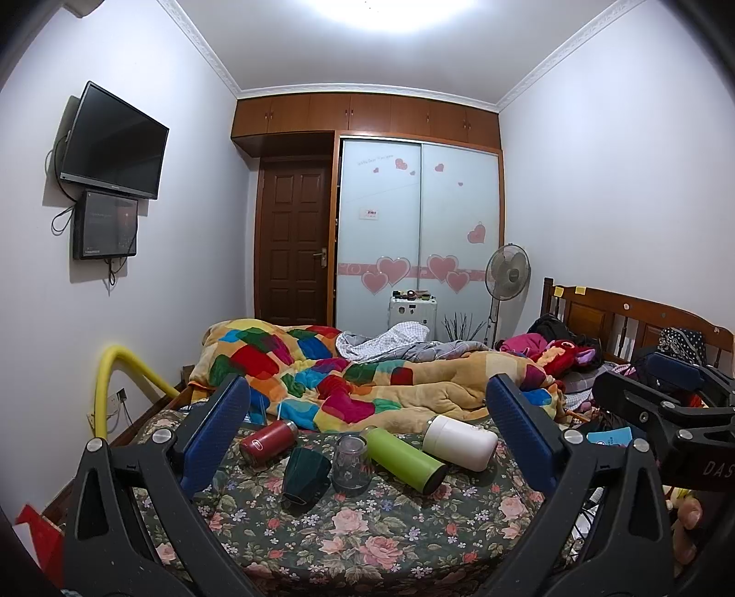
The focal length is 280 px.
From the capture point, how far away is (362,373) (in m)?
1.017

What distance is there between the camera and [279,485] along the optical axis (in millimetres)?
395

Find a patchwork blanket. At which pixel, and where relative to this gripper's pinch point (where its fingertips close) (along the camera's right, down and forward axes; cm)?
(368,386), offset (-0.1, 28.6, 83.6)

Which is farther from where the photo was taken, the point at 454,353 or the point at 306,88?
the point at 306,88

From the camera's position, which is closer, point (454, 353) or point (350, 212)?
point (454, 353)

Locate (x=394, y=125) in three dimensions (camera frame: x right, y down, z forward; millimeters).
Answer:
(227, -1489, 2145)

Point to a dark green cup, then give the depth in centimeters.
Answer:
[306,473], 37.5 centimeters

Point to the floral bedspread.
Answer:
(368, 542)

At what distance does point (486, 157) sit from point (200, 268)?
264.2cm

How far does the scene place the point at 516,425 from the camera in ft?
0.268

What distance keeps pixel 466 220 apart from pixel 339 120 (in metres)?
1.424

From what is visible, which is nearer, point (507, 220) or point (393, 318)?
point (393, 318)

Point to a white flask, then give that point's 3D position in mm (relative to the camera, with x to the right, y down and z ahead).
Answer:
[460, 442], at (163, 261, 437)

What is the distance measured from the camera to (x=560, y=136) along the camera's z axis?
1.334m

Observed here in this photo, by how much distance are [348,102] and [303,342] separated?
6.988 ft

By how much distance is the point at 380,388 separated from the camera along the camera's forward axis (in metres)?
0.925

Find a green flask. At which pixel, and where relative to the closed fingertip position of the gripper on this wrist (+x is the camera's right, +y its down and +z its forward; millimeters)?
[407, 459], offset (65, 241, 284)

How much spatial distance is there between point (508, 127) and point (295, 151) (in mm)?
2126

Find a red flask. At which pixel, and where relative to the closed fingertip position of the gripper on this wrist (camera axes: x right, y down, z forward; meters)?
[269, 442], offset (-0.185, 0.239, 0.324)

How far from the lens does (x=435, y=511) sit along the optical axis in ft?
1.138

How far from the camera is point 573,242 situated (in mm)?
1386

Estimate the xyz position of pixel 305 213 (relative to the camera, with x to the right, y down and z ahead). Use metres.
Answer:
(-0.665, -0.865, 2.845)

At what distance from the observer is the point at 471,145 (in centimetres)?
219.2
